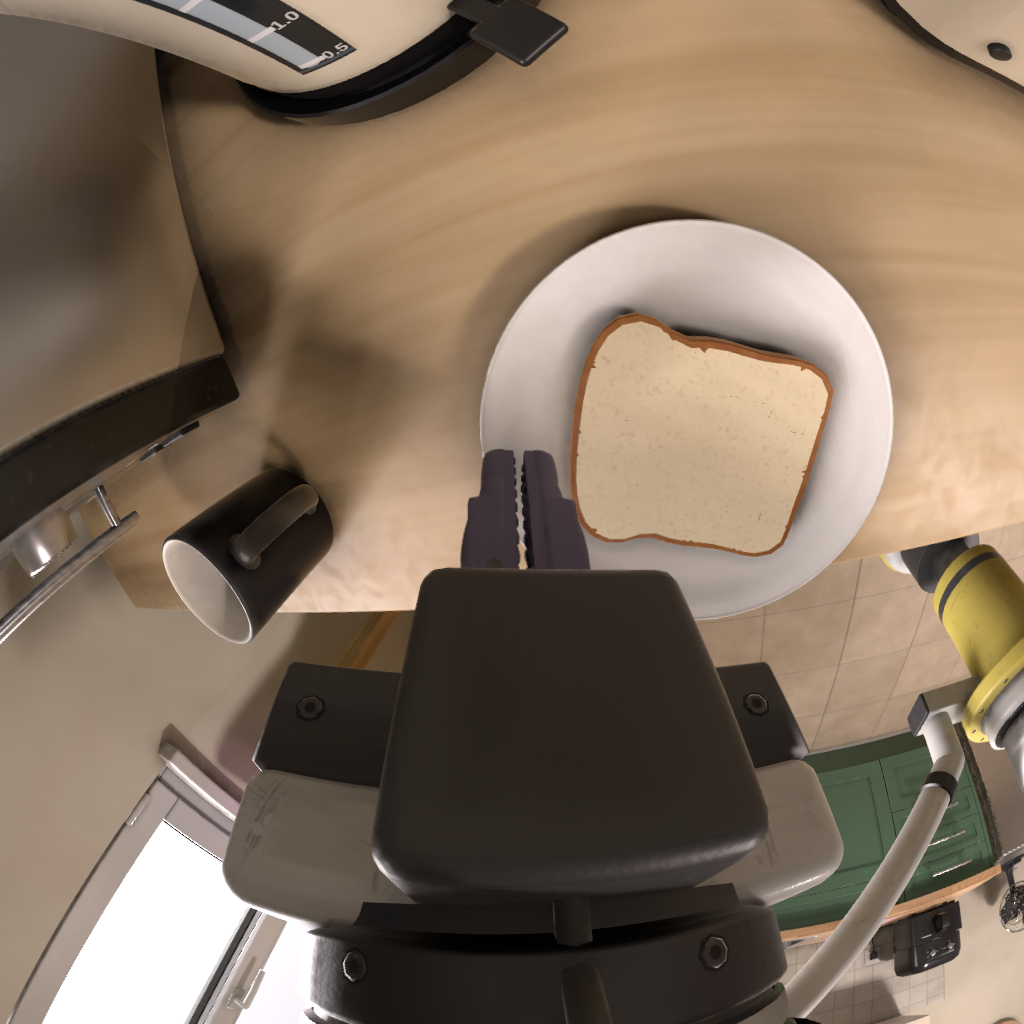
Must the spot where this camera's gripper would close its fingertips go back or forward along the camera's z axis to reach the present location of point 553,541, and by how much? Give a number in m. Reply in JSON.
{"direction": "back", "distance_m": 0.057}

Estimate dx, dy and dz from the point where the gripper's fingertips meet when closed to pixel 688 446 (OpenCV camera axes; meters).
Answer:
(0.075, -0.012, 0.013)

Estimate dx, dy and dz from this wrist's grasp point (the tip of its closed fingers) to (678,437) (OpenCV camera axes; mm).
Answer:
(70, -16, 12)

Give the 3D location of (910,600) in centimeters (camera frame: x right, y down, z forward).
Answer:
(137.1, 30.5, 105.0)

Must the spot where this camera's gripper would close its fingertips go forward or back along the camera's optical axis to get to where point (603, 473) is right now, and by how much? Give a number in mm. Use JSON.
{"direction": "forward", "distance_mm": 30}

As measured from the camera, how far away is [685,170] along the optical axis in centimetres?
13.6

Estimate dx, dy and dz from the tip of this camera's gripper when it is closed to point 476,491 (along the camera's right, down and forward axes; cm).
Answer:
(-2.2, 0.5, 7.5)

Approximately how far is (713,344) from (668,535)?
0.093 m

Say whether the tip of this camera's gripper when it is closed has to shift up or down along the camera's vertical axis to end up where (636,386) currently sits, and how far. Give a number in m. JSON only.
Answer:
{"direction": "up", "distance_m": 0.036}

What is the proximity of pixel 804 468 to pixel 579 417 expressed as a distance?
108 millimetres

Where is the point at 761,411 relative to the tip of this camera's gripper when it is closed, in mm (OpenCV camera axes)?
(104, -27, -4)

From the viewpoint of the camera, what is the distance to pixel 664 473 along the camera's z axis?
190 mm

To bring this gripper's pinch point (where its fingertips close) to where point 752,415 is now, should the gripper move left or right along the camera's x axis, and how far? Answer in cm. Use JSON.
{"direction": "right", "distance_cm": 10.1}

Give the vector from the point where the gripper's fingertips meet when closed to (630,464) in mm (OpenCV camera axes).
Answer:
(51, -5, 24)

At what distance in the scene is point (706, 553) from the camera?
0.712 ft

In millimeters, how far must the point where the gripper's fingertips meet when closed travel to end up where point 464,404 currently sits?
69

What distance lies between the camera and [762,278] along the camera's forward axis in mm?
142

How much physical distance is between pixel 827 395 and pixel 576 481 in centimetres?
12.3

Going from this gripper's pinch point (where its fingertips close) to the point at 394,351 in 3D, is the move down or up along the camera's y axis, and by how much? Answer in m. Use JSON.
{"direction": "up", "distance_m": 0.067}

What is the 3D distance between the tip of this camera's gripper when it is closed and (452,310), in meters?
0.090
